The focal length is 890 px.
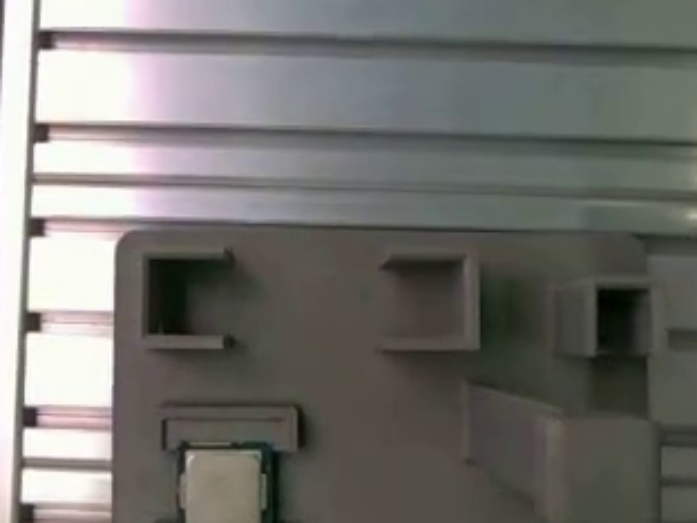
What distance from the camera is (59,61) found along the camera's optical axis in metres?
0.371

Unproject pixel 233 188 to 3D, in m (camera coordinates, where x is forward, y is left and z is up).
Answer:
(0.372, 0.049, 0.031)

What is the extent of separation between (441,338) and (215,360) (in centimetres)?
9.2

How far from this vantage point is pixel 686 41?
39.2cm

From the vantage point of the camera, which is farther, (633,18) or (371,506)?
(633,18)

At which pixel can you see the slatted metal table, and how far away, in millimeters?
(445, 34), 384 millimeters

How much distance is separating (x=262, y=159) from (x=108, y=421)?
128 millimetres

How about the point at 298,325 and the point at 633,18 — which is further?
the point at 633,18

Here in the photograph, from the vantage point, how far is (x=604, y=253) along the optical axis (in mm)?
377

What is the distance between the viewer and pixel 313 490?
358 millimetres

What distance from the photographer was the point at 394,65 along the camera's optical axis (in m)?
0.381

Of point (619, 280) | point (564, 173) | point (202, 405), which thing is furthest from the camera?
point (564, 173)

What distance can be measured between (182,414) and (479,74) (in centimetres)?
18.9

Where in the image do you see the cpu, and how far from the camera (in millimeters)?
(224, 490), 343 millimeters

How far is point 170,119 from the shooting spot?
37.2 cm

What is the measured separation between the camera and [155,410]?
1.157ft

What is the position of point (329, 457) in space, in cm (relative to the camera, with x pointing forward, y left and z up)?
(36.0, 0.8, -8.0)

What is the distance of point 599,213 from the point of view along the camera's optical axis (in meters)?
0.383

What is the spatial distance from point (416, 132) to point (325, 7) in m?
0.066
